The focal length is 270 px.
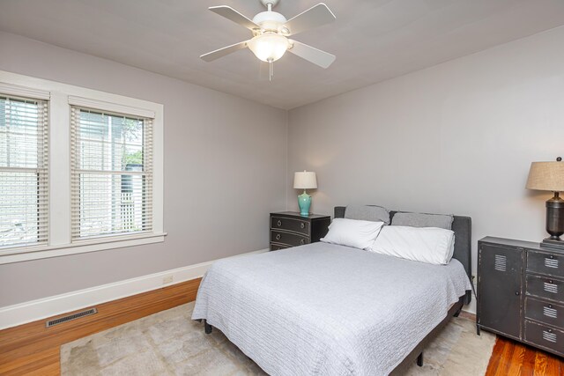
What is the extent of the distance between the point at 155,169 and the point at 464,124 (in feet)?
11.6

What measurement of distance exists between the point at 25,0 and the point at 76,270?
2.41m

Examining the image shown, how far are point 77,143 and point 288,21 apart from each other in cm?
254

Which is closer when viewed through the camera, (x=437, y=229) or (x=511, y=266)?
(x=511, y=266)

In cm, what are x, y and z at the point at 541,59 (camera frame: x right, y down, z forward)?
(230, -114, 241)

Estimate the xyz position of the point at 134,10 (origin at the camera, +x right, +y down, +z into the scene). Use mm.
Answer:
(-1140, -1375, 2094)

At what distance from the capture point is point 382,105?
3.53 m

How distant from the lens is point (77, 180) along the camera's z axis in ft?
9.36

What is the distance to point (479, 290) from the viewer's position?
7.84ft

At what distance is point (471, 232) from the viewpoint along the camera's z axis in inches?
110

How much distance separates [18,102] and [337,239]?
11.4 feet

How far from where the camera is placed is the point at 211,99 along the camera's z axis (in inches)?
152

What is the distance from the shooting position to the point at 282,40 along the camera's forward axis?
182 cm

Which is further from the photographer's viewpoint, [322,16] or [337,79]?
[337,79]

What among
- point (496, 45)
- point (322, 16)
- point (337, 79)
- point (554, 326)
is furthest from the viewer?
point (337, 79)

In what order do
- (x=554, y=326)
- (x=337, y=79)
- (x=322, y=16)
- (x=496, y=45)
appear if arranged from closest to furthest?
(x=322, y=16) < (x=554, y=326) < (x=496, y=45) < (x=337, y=79)

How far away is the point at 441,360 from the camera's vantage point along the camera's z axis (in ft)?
6.57

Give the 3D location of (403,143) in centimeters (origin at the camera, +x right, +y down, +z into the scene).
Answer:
(149, -54, 334)

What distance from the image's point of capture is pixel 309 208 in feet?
14.6

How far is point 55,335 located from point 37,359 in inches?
13.4

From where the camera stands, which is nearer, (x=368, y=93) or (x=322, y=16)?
(x=322, y=16)

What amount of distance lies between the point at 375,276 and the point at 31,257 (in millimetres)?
3143

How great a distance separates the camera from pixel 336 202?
13.5ft
